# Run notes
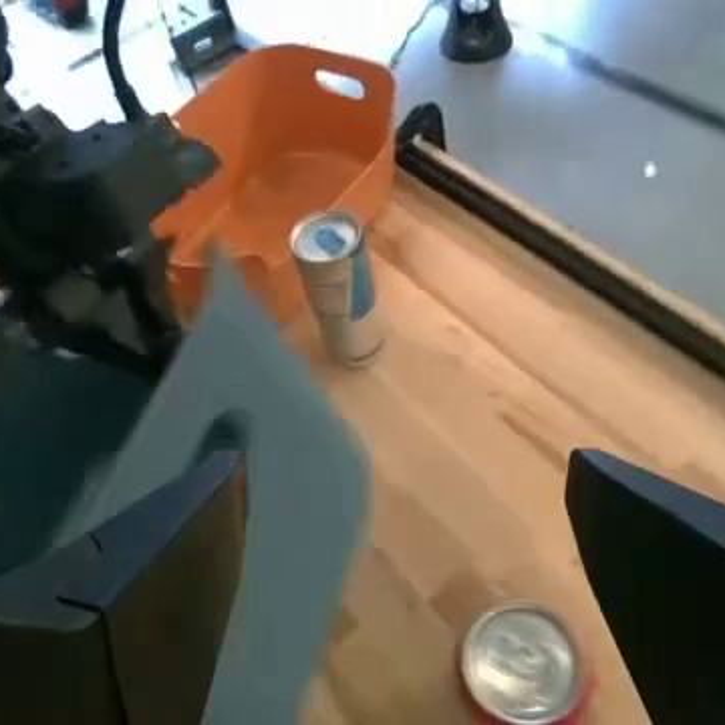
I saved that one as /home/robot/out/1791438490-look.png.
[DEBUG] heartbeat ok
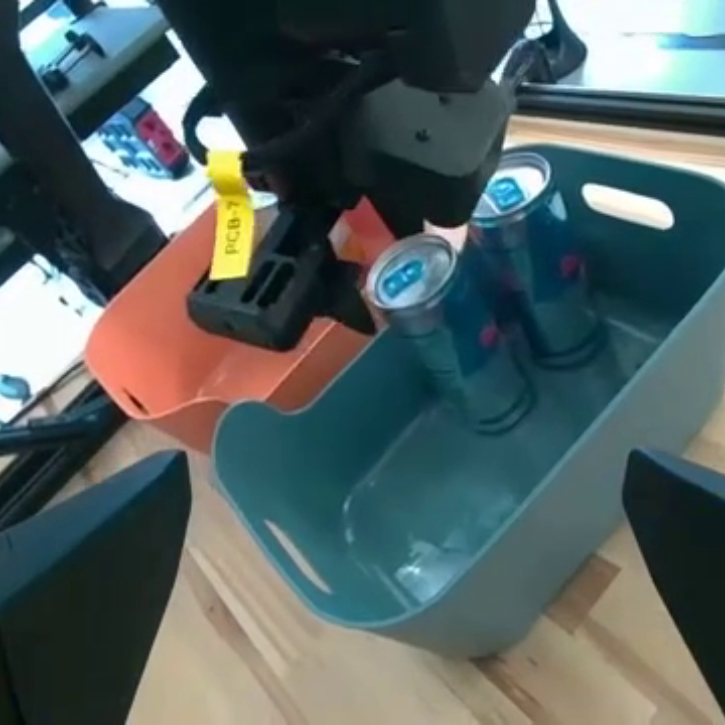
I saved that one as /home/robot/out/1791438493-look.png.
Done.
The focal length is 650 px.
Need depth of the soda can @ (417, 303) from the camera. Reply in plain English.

Approximately 33.8cm.

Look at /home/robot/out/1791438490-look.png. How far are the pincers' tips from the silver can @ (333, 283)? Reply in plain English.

About 37.2cm straight-line.

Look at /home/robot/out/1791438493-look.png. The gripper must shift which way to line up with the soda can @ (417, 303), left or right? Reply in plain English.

Confirmed: right.

